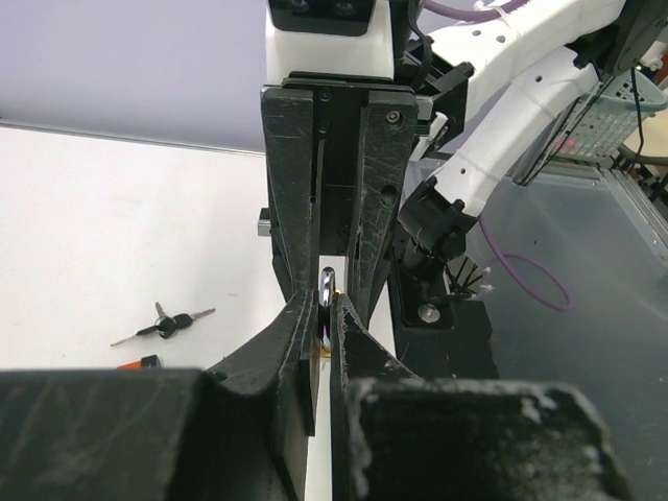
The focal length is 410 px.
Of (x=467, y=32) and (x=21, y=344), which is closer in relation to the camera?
(x=467, y=32)

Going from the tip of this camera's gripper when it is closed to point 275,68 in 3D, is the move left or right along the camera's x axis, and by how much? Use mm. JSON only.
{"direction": "left", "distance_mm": 24}

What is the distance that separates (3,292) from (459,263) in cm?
60.6

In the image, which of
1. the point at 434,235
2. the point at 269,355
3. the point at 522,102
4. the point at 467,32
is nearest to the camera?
the point at 269,355

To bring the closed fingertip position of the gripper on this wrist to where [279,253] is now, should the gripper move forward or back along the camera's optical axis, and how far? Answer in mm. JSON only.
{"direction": "forward", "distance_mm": 59}

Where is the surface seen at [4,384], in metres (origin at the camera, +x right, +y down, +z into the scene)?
(-0.029, 0.011, 0.035)

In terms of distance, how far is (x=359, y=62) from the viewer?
0.182 metres

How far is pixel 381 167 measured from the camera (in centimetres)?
18.1

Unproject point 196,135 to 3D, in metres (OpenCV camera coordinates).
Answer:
(-0.264, -0.222, 0.758)

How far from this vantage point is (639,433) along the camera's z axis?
0.501 metres

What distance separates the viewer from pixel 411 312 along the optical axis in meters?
0.551

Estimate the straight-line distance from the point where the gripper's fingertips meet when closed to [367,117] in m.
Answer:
0.080

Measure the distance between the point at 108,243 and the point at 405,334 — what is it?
419 mm

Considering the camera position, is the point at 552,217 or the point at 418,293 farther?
the point at 552,217

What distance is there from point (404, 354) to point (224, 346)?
0.222 meters

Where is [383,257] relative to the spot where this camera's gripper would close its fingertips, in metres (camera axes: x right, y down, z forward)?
(0.025, -0.015, 0.041)

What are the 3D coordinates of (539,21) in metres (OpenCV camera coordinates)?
(0.159, -0.185, 0.320)

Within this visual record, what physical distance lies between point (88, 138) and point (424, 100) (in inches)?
27.22

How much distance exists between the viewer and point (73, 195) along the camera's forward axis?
0.598 m

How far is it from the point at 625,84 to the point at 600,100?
0.060 m

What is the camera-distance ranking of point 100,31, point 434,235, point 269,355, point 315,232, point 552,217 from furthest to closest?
point 552,217 → point 100,31 → point 434,235 → point 315,232 → point 269,355

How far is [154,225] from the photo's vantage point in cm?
58.7

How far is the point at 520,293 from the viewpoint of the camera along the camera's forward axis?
0.617 meters

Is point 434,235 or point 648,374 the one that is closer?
point 434,235

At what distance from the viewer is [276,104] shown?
17.1cm

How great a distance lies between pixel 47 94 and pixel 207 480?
86.8 centimetres

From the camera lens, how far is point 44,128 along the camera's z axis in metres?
0.704
